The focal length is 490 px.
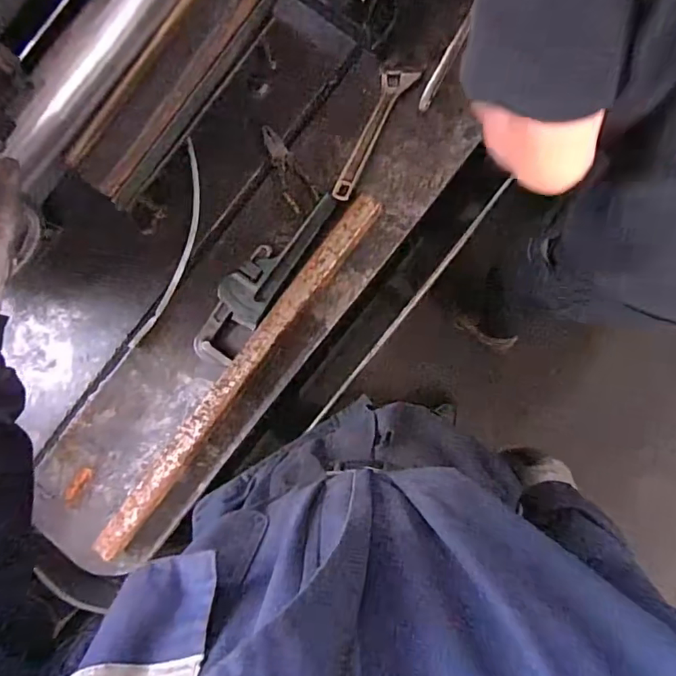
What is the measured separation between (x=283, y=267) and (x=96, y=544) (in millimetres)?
602

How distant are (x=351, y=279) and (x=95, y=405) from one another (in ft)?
1.827

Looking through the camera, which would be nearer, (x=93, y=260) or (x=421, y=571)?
(x=421, y=571)

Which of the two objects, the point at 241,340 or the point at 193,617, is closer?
the point at 193,617

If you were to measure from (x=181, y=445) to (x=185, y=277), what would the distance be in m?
0.315

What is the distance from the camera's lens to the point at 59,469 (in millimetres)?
964

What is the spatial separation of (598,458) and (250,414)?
1214mm

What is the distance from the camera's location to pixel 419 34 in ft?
2.807

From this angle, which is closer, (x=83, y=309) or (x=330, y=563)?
(x=330, y=563)

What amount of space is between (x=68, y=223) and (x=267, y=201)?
0.382m

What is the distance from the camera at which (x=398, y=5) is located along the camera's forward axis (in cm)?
84.2

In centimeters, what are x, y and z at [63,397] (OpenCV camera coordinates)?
(-54.7, 11.9, 98.1)

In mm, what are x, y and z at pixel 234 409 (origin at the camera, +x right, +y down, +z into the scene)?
(-190, 131, 902)

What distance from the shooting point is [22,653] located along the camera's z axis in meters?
0.386

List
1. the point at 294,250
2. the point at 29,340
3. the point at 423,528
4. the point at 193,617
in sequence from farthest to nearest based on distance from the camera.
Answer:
the point at 29,340
the point at 294,250
the point at 423,528
the point at 193,617

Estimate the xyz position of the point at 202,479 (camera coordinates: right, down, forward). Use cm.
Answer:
(-25.5, 26.6, 92.5)

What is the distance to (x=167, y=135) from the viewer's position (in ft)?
2.611

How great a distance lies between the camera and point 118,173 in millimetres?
756

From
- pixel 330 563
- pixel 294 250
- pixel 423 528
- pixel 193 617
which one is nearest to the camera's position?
pixel 330 563

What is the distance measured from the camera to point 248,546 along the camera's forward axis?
353mm

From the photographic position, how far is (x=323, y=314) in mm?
915

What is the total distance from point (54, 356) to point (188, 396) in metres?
0.302

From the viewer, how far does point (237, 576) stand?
1.033 ft
